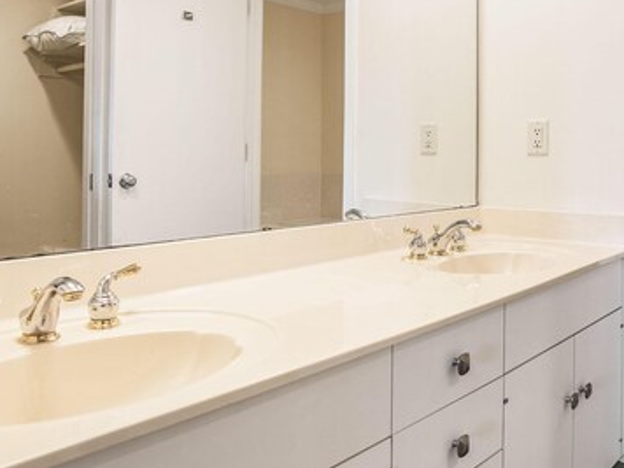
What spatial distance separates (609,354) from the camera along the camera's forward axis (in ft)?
5.56

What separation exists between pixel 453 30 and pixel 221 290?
4.15ft

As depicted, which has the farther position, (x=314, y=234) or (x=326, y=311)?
(x=314, y=234)

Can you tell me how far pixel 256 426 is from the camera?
0.79 m

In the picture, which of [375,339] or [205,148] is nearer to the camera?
[375,339]

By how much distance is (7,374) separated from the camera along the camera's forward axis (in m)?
0.92

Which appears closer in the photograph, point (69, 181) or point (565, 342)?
point (69, 181)

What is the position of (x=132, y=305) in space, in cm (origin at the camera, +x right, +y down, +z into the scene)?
(-33, 13, 121)

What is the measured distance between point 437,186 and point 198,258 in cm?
97

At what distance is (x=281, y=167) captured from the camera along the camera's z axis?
5.21 ft

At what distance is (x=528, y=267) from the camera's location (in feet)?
5.85

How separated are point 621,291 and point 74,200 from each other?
149 centimetres

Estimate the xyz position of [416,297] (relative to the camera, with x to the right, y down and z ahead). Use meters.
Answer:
(0.21, 0.13, 1.23)

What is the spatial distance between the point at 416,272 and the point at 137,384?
0.74 metres

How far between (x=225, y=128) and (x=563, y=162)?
111cm

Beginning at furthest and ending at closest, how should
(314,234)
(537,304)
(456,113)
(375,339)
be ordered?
(456,113) > (314,234) > (537,304) > (375,339)

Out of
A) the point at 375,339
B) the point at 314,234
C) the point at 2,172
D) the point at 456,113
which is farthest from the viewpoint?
the point at 456,113

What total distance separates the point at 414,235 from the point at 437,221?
0.62ft

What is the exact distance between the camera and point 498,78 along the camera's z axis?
6.68 ft

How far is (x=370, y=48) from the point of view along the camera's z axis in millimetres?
1845

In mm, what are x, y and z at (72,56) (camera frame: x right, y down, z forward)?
(-447, -336, 1176)

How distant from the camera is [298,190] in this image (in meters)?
1.64

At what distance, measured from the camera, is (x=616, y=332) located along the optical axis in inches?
67.9
